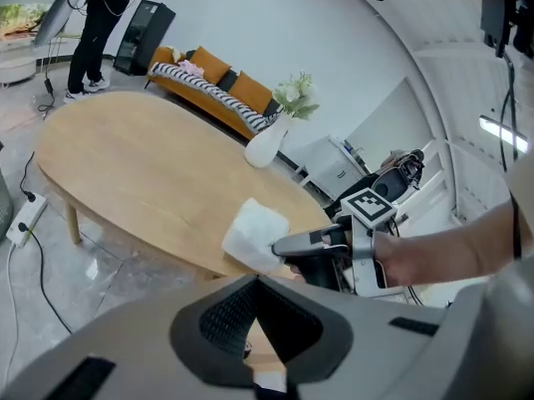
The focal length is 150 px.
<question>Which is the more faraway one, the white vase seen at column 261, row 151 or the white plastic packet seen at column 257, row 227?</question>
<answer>the white vase</answer>
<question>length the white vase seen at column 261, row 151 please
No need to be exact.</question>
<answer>19 centimeters</answer>
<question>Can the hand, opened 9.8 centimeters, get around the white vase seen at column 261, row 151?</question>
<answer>yes</answer>
